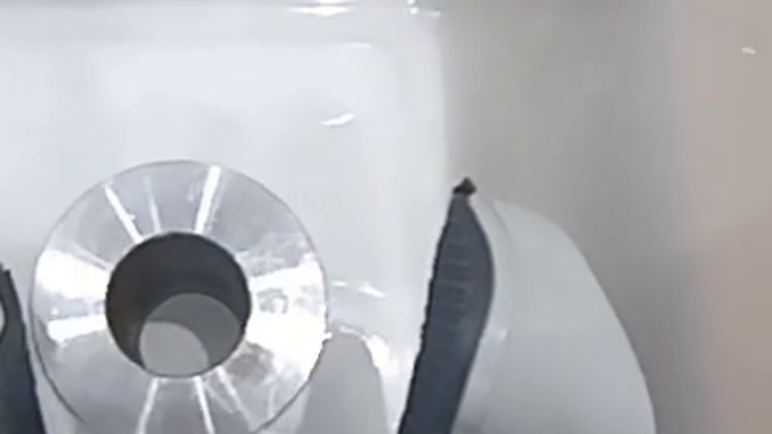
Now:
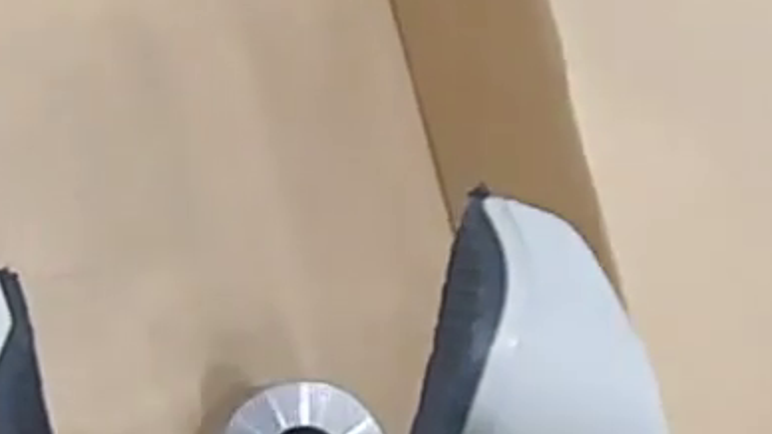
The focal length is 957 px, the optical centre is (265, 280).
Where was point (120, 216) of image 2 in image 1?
out of view
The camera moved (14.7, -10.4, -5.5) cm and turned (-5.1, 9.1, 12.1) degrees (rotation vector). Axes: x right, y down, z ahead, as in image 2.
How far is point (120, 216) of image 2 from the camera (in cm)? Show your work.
In image 1: out of view, so can't triangulate
Depth by eye ≈ 25.6 cm
